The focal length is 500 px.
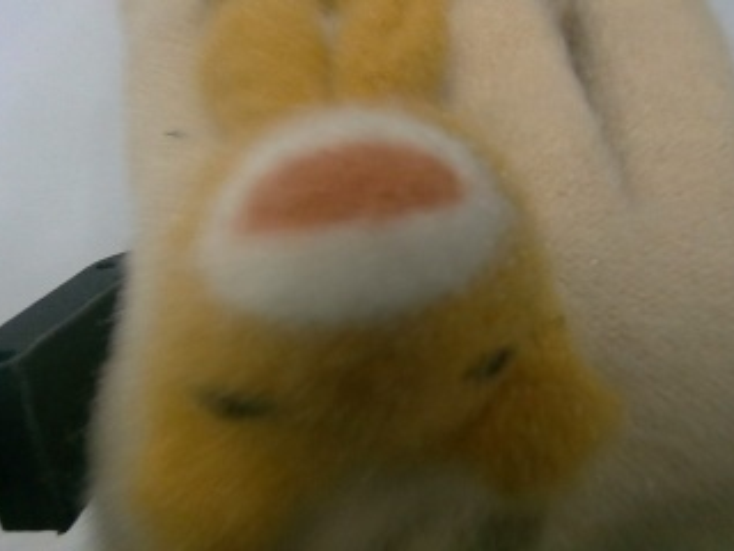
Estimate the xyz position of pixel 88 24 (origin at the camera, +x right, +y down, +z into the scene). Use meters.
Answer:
(-0.066, -0.060, 0.121)

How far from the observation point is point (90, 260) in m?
0.108

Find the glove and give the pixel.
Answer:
(450, 285)

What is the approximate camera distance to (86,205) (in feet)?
0.366

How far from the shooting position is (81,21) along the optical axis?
122 mm

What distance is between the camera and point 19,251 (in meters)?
0.109

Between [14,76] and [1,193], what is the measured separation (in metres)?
0.029

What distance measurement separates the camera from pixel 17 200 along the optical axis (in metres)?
0.112

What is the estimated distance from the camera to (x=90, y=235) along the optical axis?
11.0 cm

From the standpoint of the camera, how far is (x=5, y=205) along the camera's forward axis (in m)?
0.112

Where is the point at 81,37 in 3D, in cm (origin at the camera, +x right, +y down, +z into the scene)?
(-6.7, -5.6, 12.1)

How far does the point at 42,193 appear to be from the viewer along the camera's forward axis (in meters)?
0.112
